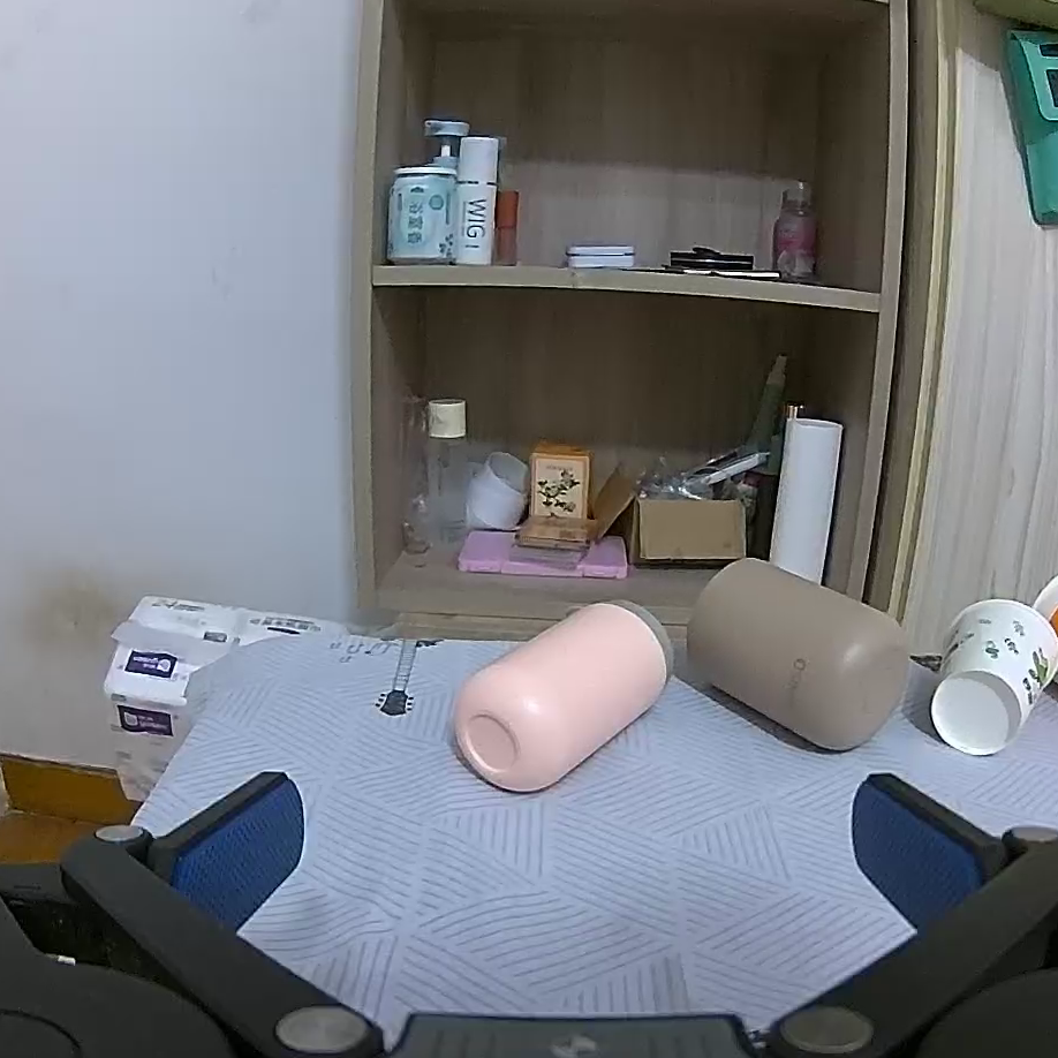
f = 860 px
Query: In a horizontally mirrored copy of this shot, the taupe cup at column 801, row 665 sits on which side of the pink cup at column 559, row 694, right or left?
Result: left
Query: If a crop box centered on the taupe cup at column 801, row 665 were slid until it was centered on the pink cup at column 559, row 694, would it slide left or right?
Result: left
